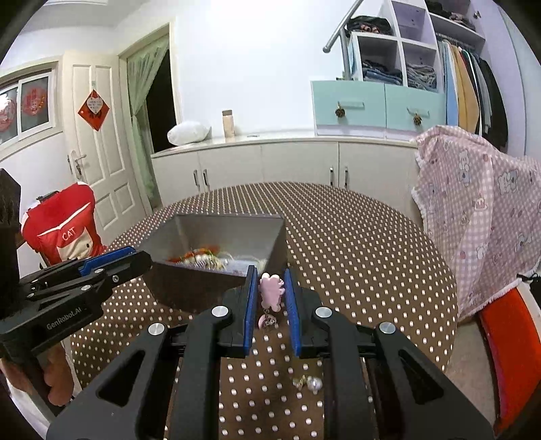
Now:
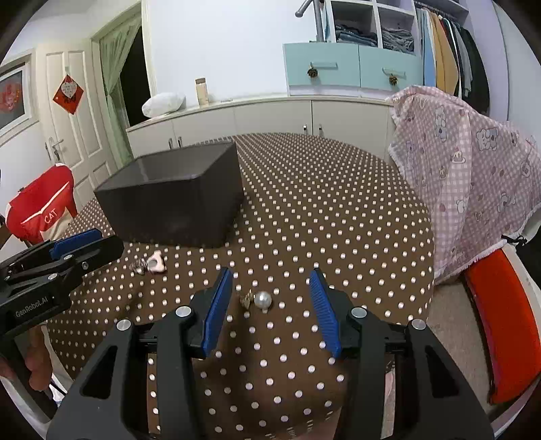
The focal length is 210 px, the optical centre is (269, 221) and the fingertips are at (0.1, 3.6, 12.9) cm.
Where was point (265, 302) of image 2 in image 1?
[316, 387]
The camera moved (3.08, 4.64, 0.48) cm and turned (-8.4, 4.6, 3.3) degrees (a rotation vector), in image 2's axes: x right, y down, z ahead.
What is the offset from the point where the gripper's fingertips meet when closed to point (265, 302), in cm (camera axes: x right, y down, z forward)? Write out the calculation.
Match in image 1: (316, 387)
Lens distortion: too large to triangulate
Depth ≈ 12.3 cm
Right of the camera ≈ -0.3 cm
Down from the camera ≈ 5.0 cm
Offset = (right, down, depth) - fingertips = (-0.3, 5.0, 12.3) - (0.1, 3.6, 12.9) = (-0.4, 1.4, -0.6) cm
Would closing now pinch that exact spot? maybe
